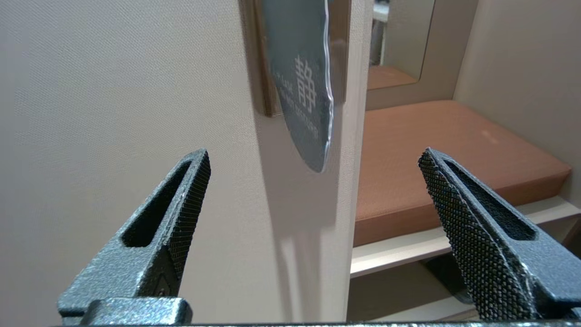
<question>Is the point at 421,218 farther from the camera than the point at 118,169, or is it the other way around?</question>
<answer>The point at 421,218.</answer>
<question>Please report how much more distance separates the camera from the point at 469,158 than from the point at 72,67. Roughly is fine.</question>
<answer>531 millimeters.</answer>
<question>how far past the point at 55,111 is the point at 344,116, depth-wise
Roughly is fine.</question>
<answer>68 millimeters.</answer>
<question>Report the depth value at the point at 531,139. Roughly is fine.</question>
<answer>777 millimeters.</answer>
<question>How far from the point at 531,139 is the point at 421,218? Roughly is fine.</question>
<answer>431 millimeters.</answer>
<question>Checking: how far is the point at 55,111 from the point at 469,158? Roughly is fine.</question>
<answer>794 millimeters.</answer>
